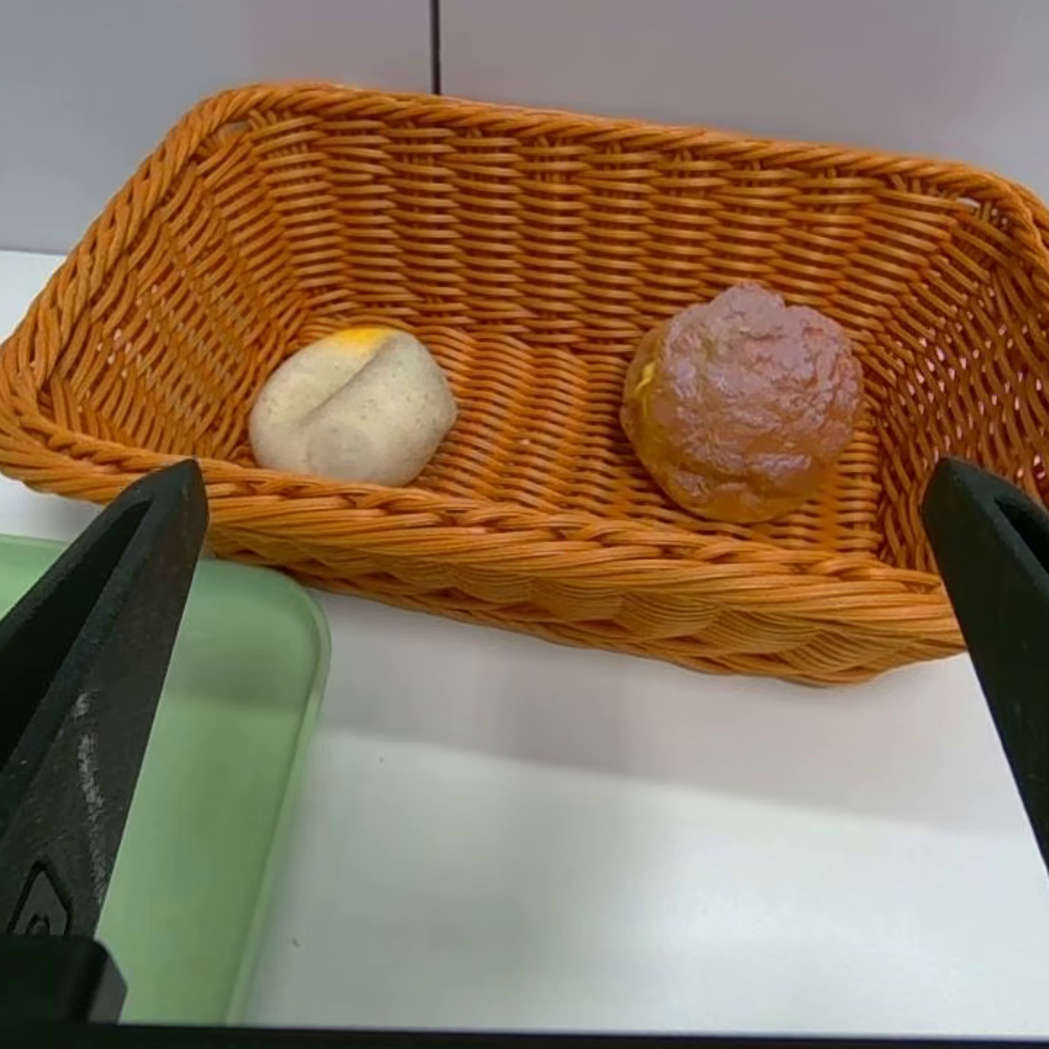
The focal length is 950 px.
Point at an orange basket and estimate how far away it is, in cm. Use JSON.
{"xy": [513, 230], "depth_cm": 35.4}
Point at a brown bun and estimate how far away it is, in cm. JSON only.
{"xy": [740, 398], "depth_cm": 28.3}
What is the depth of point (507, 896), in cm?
25.9
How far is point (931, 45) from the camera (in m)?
0.31
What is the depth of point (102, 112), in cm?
37.0
